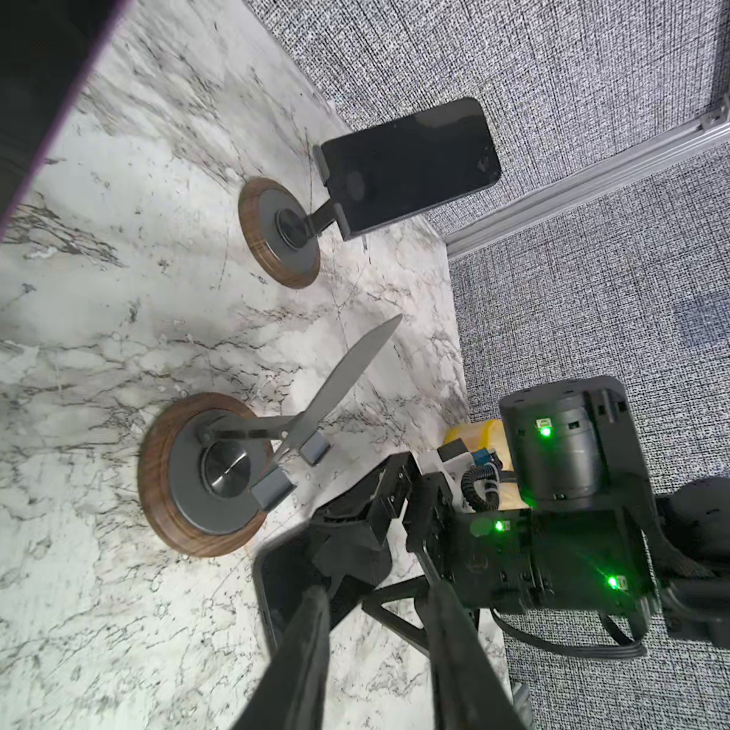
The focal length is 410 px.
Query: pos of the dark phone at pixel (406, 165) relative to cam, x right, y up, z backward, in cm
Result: (2.7, 15.3, -32.4)
